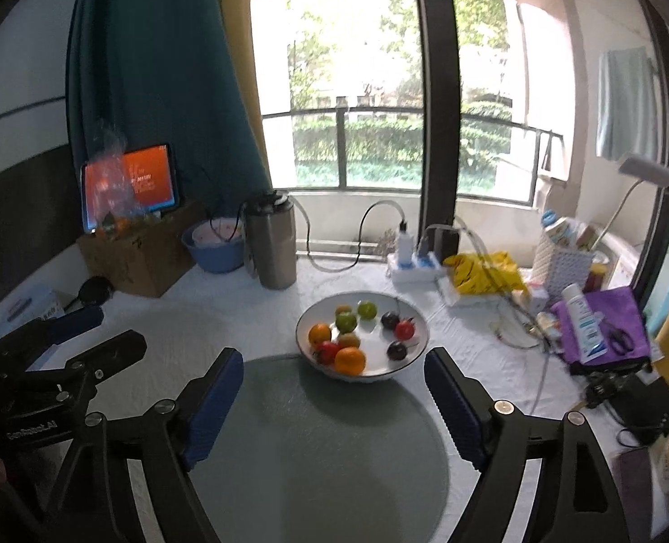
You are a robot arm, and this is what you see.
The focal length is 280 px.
Let me know the depth of the yellow bag @ column 486, row 269. Report lengths in millimetres. Roughly is fine. ~405 mm
How far does the camera sit from the round grey-green mat @ column 319, row 454, in millimetres? Roughly is fine. ~238 mm
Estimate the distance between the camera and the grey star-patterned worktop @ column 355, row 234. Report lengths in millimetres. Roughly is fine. grey star-patterned worktop not found
